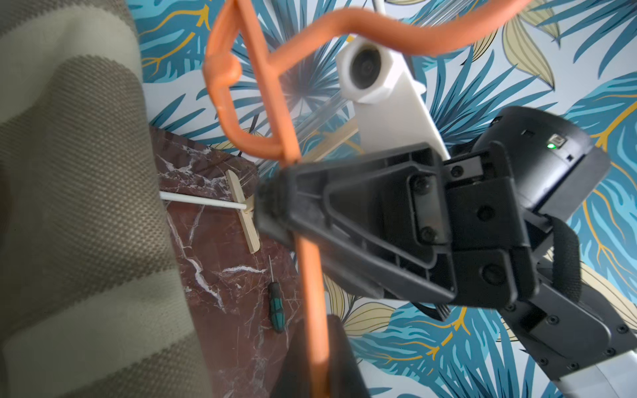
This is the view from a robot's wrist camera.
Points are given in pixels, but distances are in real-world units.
1. Could you work out the distance between the spot at pixel (502, 276) and the spot at pixel (218, 209)?
roughly 53.0 cm
2. Is the spot at pixel (293, 382) at less than 3 cm from the camera?
no
3. Is the spot at pixel (502, 276) in front of the spot at pixel (375, 316), as seen from the camera?
yes
4. which one closer to camera, the spot at pixel (488, 187) or the spot at pixel (226, 362)?
the spot at pixel (488, 187)
